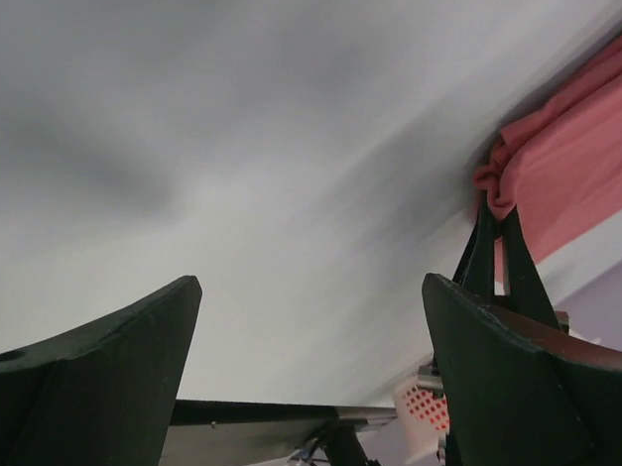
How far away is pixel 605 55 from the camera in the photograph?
0.204 m

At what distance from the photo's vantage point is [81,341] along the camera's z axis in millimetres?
84

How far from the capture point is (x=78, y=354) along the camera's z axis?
7.6 centimetres

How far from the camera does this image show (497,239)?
0.237 m

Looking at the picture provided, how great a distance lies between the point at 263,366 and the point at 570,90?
0.288 metres

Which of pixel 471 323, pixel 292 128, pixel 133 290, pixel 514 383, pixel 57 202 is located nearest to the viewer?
pixel 514 383

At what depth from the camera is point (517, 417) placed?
8.1 centimetres

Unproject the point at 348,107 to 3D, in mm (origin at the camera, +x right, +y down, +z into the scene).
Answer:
(16, -52, 160)

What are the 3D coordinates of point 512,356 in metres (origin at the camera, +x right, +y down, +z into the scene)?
(0.043, 0.027, 0.082)

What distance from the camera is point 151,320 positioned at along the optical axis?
0.105 m

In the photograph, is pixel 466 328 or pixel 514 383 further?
pixel 466 328

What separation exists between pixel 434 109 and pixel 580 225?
11.51 inches

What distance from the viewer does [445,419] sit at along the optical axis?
0.585 m

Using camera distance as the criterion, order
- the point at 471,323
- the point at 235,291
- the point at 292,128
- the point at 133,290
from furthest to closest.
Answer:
the point at 235,291, the point at 133,290, the point at 292,128, the point at 471,323

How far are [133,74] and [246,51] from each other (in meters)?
0.035

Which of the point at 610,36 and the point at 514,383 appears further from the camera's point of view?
the point at 610,36

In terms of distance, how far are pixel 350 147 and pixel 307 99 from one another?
0.037 metres

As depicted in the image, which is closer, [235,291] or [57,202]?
[57,202]

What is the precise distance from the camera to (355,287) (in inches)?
11.44

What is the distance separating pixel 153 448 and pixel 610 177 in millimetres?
372

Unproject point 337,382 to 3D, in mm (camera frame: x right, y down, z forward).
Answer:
(33, 182, 469)

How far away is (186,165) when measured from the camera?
14.5 centimetres

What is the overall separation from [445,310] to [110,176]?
0.401 ft
